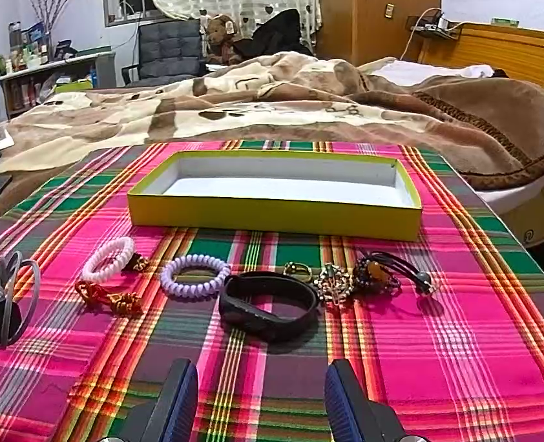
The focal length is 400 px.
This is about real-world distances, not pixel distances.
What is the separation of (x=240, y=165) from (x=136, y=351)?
0.316 meters

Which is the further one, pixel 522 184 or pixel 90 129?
pixel 90 129

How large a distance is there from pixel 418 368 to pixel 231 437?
0.118 m

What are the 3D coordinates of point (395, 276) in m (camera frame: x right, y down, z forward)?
(0.098, 0.043, 0.304)

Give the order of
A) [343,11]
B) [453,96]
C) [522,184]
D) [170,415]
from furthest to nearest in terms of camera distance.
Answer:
1. [343,11]
2. [453,96]
3. [522,184]
4. [170,415]

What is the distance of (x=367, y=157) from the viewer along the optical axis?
0.479m

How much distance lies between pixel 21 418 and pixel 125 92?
69.55 inches

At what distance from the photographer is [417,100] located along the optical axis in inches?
44.99

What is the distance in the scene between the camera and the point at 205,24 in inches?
100.33

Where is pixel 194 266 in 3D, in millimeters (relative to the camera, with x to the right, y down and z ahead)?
(-63, 37, 320)

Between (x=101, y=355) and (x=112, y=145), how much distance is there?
2.487 ft

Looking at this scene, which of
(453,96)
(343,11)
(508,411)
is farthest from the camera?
(343,11)

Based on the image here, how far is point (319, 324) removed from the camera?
25.5 centimetres

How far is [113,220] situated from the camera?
402mm

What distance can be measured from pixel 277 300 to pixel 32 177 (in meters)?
0.686

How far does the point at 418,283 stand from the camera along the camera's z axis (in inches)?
10.87

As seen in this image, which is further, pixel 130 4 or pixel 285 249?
pixel 130 4

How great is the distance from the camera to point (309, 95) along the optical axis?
1303 mm

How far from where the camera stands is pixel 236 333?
0.248 meters

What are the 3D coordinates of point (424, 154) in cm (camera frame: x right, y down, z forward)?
(24.7, -11.3, 60.9)

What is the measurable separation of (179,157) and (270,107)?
751 mm

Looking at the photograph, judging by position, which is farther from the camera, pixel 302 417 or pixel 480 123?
pixel 480 123

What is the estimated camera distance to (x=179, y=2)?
2.475 meters
